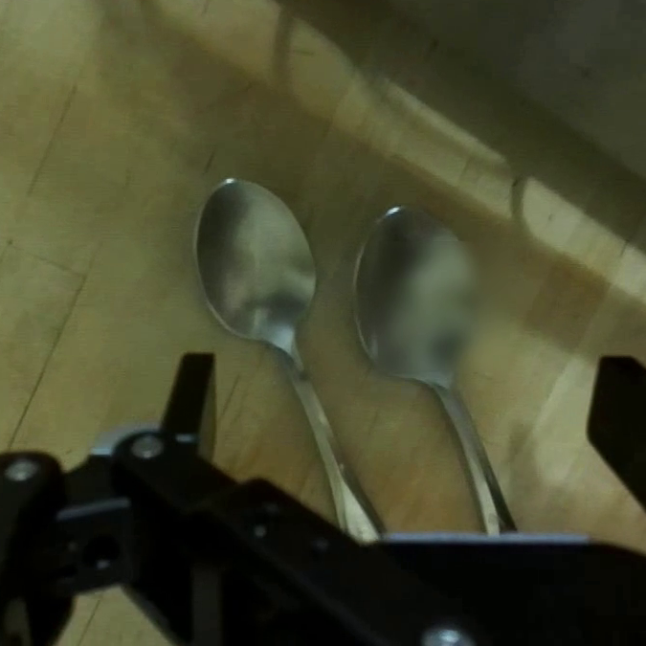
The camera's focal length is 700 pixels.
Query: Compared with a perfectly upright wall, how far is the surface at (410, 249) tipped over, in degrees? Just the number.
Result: 79
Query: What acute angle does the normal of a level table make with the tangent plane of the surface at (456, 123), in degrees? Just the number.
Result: 90
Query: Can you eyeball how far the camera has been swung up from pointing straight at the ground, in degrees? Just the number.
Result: 22
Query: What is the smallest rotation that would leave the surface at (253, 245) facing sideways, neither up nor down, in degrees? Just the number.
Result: 70
